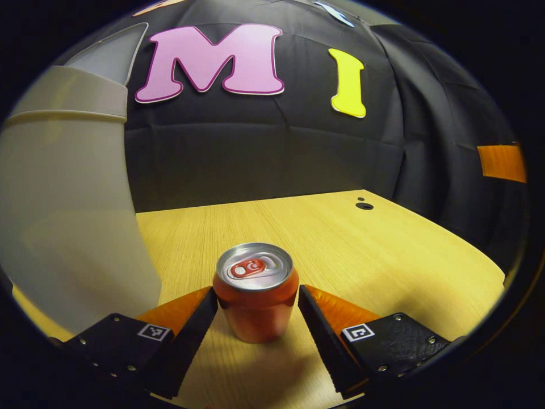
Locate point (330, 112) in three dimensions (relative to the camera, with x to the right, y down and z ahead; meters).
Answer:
(0.176, -0.307, 0.455)

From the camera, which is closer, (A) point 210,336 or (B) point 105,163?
(B) point 105,163

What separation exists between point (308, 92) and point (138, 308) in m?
0.609

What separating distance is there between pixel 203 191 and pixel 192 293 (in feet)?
1.243

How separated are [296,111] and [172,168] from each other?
1.195 feet

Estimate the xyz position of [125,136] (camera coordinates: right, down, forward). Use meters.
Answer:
(-0.345, -0.192, 0.299)

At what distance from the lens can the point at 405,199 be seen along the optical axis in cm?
67.0

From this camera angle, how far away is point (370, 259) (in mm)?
278

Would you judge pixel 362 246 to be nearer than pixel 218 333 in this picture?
No

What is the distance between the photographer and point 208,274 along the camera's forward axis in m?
0.245

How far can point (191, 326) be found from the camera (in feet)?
0.247

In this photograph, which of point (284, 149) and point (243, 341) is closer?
point (243, 341)

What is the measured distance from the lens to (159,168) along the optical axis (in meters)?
0.379

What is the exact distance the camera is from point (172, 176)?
1.323 feet

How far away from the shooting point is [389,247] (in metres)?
0.305

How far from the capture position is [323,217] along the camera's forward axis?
0.435 meters

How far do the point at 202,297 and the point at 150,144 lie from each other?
0.409 metres

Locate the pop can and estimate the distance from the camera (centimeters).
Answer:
[255,291], 10.3 centimeters
